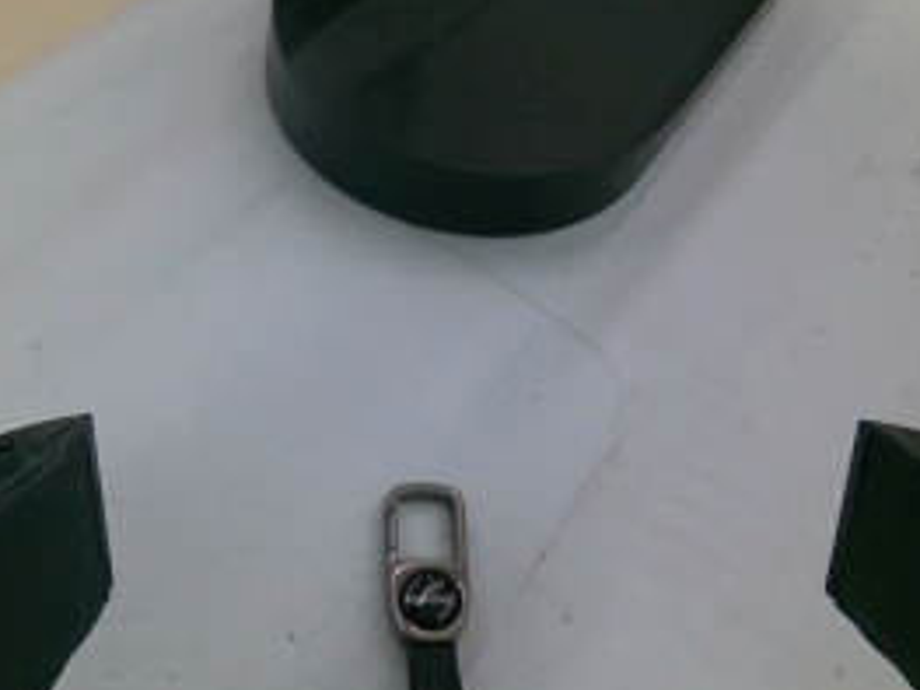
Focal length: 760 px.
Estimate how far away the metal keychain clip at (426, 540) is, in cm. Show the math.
Physical size ≈ 4.1 cm
Endpoints: (426, 485), (426, 639)
Size in the image = 639 − 485 = 154 px
Depth = focal length × physical size / size in the image = 760 × 4.1 / 154 = 20.2 cm
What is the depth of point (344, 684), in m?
0.184
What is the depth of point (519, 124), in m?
0.280
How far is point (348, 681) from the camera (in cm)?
18.4
